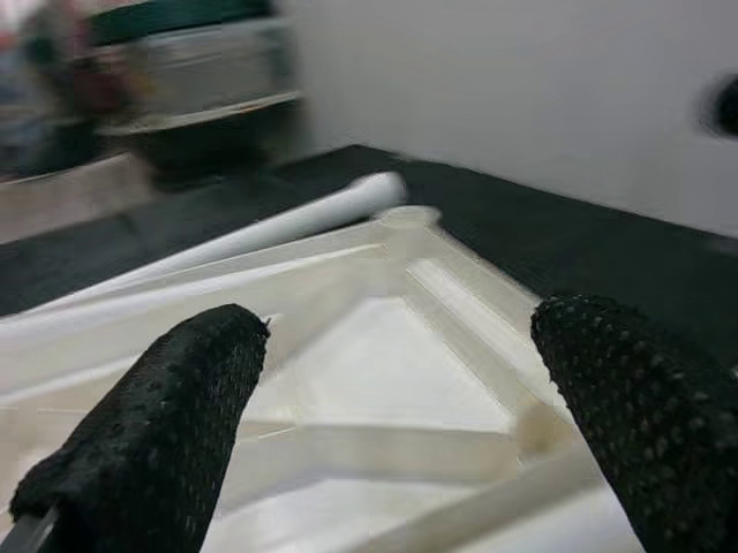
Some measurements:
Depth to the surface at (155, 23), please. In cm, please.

80.5 centimetres

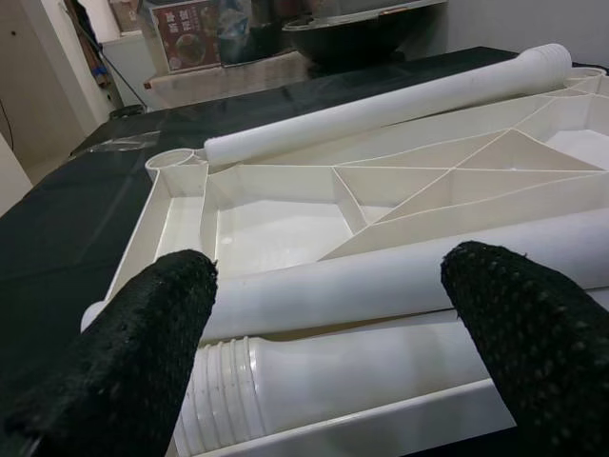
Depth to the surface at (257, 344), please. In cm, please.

15.1 centimetres

